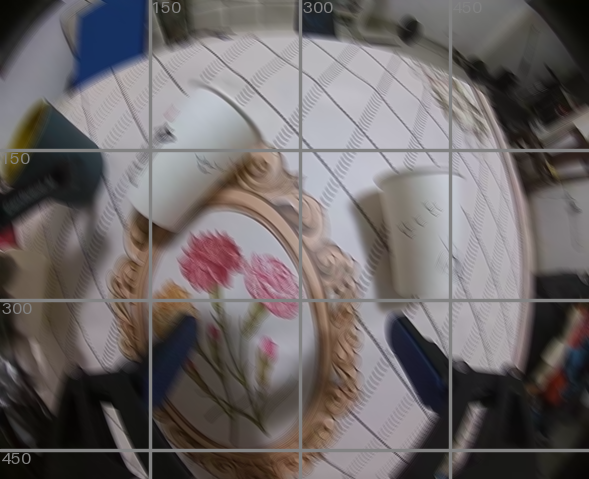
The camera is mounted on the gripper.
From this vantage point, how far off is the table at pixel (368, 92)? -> 195 mm.
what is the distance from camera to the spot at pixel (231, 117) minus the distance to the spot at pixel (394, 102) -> -85 mm.
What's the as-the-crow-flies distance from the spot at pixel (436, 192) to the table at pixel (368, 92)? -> 155 mm.
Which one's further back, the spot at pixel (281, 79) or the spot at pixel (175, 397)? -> The spot at pixel (281, 79).
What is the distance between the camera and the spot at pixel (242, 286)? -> 168 mm.
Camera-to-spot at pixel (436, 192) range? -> 121 mm.
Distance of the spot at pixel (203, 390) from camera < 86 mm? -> Nope.
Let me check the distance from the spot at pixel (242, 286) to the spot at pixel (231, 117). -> 117 mm.
